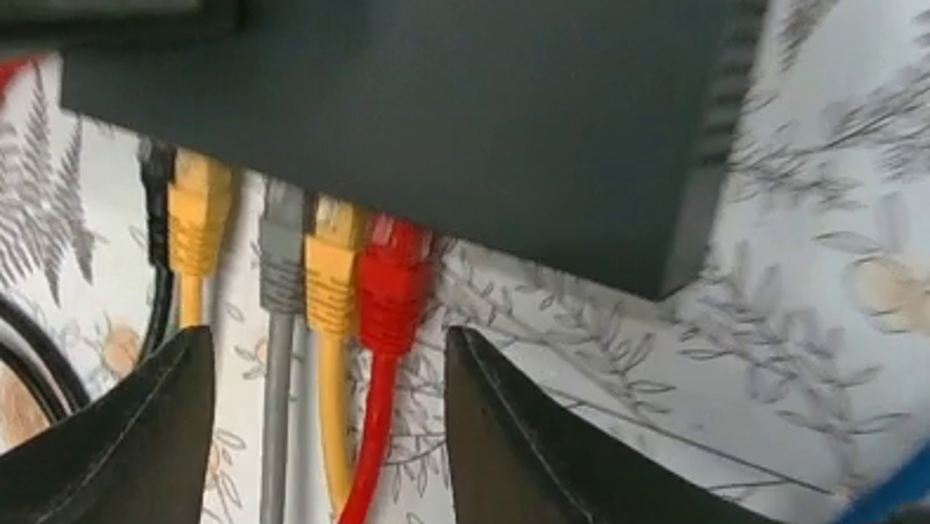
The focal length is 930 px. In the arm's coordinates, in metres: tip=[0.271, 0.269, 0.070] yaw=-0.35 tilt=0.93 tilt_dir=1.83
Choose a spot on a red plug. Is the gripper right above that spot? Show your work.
Red plug: at (395, 256)
Where the gripper would land: (503, 284)
Gap right in the picture ≈ -0.016 m
Gap up in the picture ≈ 0.007 m
Picture right, in the arm's axes = (cos(yaw), sin(yaw)) = (cos(-0.35), sin(-0.35)) = (0.939, -0.343)
Picture up, in the arm's axes = (-sin(yaw), cos(yaw)) = (0.343, 0.939)
Move = gap right * picture right + gap up * picture up = -0.016 * (0.939, -0.343) + 0.007 * (0.343, 0.939) = (-0.013, 0.012) m
New position = tip + move = (0.271, 0.269) + (-0.013, 0.012) = (0.258, 0.281) m
Distance to move = sqrt((-0.013)^2 + 0.012^2) = 0.018 m
Lined up (within 0.02 m)? 0.018 < 0.02, so yes
